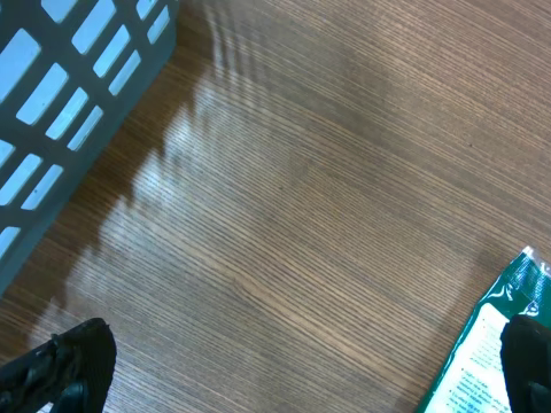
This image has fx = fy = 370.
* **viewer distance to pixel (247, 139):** 26 cm.
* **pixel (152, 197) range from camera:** 25 cm.
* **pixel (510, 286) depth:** 23 cm.
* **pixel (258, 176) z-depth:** 25 cm.
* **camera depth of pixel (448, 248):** 25 cm.
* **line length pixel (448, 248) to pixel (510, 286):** 5 cm.
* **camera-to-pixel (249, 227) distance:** 25 cm.
